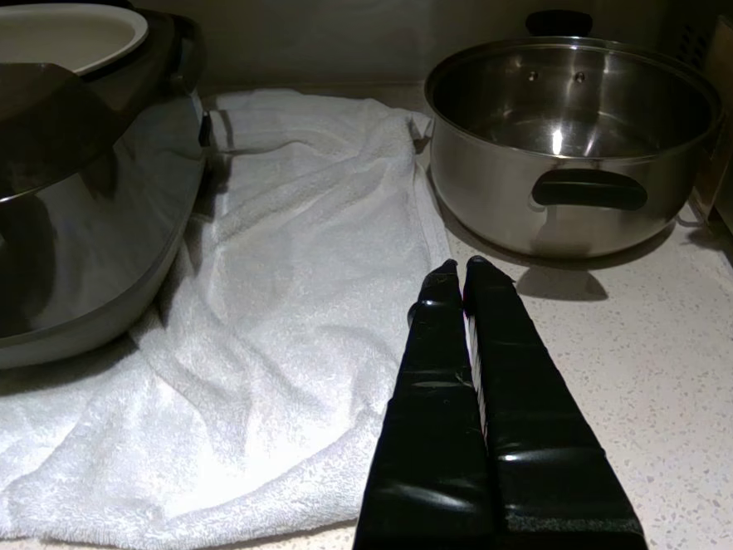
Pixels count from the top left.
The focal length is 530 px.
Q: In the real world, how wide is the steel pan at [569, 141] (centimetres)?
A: 21.8 cm.
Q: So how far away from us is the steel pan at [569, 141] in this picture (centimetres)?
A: 56.1 cm.
